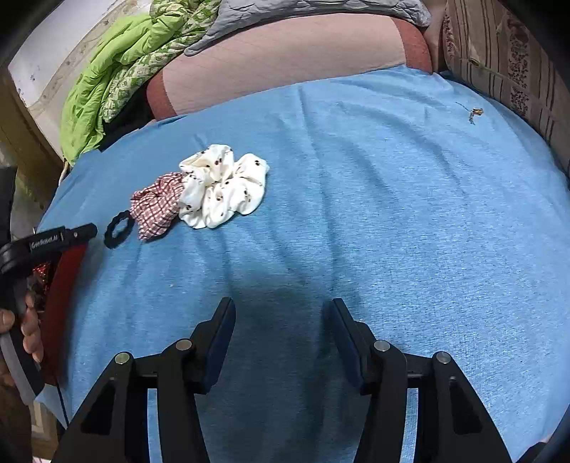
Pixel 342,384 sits ten centimetres from the camera.
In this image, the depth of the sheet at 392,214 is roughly fifteen centimetres.
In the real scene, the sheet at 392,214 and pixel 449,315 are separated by nine centimetres, point to point.
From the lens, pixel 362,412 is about nine centimetres away.
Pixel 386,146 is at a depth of nineteen centimetres.
